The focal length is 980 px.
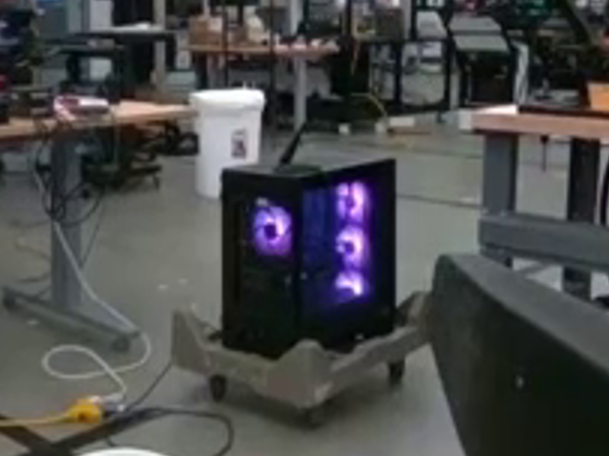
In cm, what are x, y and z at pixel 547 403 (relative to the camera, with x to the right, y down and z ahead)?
(2.0, 1.5, 9.0)

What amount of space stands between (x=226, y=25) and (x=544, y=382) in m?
4.912

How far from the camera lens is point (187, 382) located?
2572 millimetres

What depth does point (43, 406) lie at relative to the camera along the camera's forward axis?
241.1 centimetres

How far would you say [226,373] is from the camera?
232.8 cm

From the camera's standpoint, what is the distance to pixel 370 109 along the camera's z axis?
16.446 ft

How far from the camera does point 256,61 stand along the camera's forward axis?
4.915 metres

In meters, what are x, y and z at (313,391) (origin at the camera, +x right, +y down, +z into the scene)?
(0.007, 0.354, 2.227)

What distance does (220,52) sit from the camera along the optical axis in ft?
15.715

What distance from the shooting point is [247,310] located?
2.349 m

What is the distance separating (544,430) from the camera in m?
0.091

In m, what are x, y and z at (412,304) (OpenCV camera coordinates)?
(0.254, 0.185, 2.578)

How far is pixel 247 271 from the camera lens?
2.339 meters
